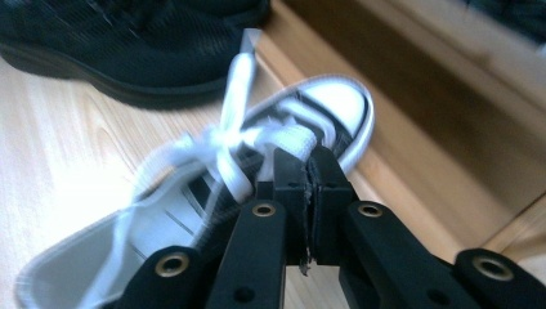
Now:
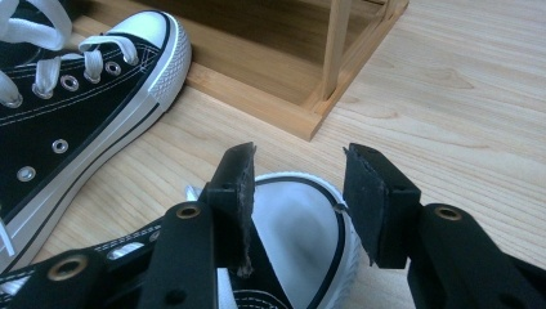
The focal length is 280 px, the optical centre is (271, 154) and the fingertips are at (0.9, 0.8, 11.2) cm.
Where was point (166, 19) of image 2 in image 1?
[365, 103]
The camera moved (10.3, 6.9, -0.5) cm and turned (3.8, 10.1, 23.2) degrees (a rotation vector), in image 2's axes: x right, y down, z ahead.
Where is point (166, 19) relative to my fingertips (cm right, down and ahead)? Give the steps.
Same point in image 1: (365, 103)
Lens distortion: small
Corrected for the turn = (365, 103) rotated by (-3.8, -10.1, -23.2) degrees = (291, 101)
Disparity in x = 291 − 166 = 125 px
Pixels from centre = 291 − 271 = 20 px
Depth = (focal length × move right − pixels from centre × move ahead) ÷ disparity = (280 × 10.3 − 20 × (-0.5)) ÷ 125 = (2884 − (-10)) ÷ 125 = 2894 ÷ 125 = 23.2 cm
Right of the camera = (x − centre x) × depth ÷ focal length = (166 − 271) × 23.2 ÷ 280 = -8.7 cm
Down from the camera = (y − centre y) × depth ÷ focal length = (19 − 154) × 23.2 ÷ 280 = -11.2 cm
Offset = (right, down, depth) − fingertips = (-8.7, -11.2, 23.2) − (0.9, 0.8, 11.2) = (-9.6, -12.0, 12.0) cm
Between the fingers? no
